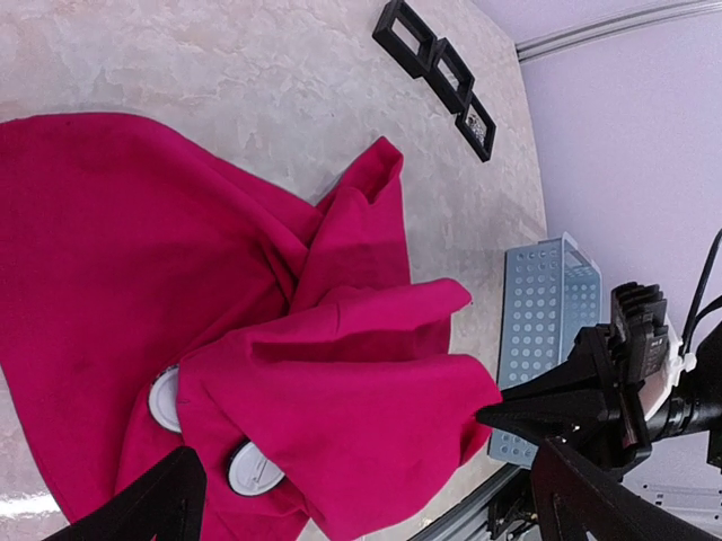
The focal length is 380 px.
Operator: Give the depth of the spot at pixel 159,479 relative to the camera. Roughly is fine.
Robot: Roughly 3 inches.
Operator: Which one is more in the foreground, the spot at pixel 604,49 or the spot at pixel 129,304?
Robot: The spot at pixel 129,304 sits closer.
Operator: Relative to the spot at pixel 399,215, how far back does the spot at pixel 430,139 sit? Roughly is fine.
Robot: The spot at pixel 430,139 is 3 inches farther back.
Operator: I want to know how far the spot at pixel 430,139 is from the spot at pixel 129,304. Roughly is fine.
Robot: roughly 13 inches
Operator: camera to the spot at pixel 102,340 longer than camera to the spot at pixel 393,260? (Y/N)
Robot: N
